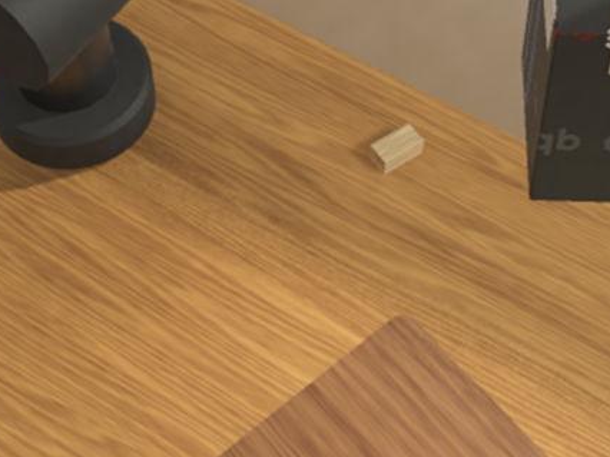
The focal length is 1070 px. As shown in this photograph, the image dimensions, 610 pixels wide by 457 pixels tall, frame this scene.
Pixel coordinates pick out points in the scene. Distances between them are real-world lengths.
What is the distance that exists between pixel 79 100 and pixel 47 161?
46 millimetres

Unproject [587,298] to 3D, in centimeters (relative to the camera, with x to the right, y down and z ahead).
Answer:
(17.5, 4.3, 66.8)

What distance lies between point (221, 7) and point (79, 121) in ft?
0.51

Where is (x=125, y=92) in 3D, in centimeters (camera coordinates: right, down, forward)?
(-11.7, -8.8, 69.5)

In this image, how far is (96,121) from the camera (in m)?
0.68

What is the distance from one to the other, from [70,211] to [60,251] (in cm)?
3.0

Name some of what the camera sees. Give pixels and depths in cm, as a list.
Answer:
- block (395, 148): 70.3 cm

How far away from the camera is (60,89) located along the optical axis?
664 mm

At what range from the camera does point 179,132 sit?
723 millimetres

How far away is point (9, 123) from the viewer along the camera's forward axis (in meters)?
0.68

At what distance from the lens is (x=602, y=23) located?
1.036 feet

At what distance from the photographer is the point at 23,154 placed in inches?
27.45

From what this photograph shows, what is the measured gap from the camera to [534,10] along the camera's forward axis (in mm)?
374

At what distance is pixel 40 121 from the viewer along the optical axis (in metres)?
0.68
